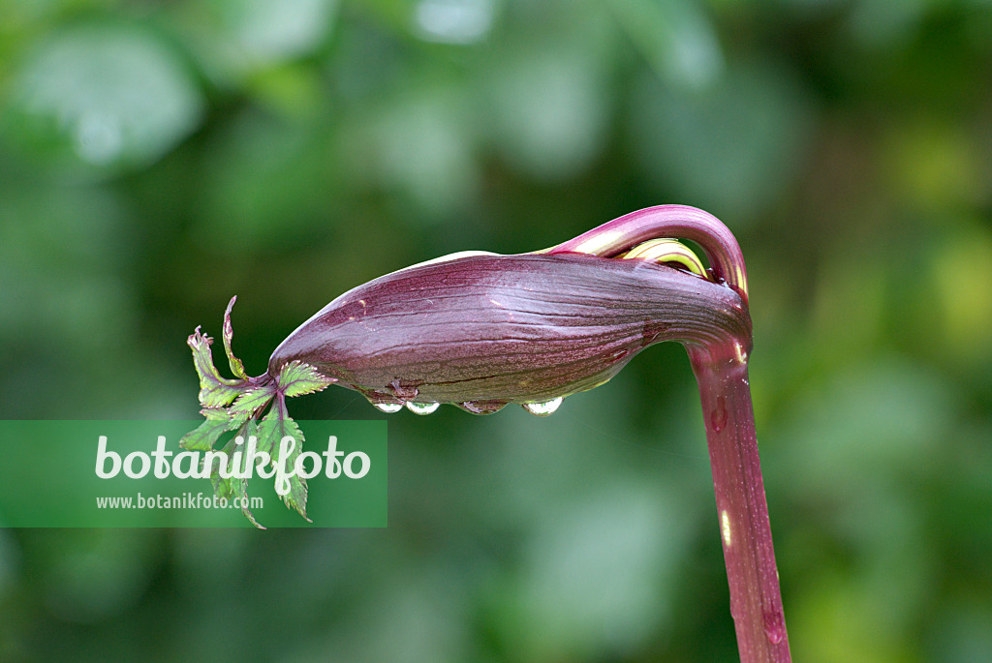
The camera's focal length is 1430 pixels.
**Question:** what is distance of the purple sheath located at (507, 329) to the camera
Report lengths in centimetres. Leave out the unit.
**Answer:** 21.6

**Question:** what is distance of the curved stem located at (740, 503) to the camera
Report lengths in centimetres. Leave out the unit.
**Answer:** 21.5

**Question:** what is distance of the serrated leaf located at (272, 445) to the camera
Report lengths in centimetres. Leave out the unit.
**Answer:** 21.7

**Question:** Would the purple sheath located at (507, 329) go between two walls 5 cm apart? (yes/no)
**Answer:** Yes

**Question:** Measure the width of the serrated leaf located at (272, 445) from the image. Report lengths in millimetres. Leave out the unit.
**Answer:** 7

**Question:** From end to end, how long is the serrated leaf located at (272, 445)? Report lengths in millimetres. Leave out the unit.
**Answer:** 19

